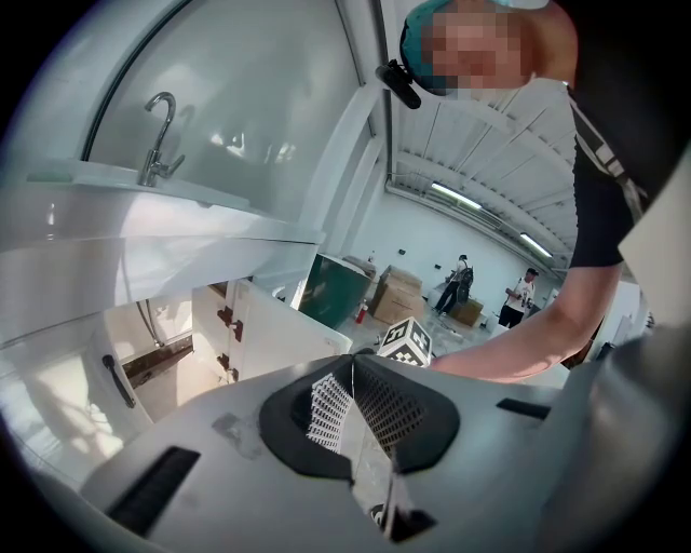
Operator: Answer this for the image: the spot at (491, 200) closer to the camera than the spot at (471, 250)?
Robot: yes
Operator: Answer this for the image: the spot at (297, 231) closer to the camera than the spot at (416, 247)?
Robot: yes
Operator: Answer this for the image: the spot at (307, 151) closer to the camera than the spot at (410, 287)?
Robot: yes
Operator: What distance separates the spot at (454, 154) from the camera, in m?
Robot: 2.2
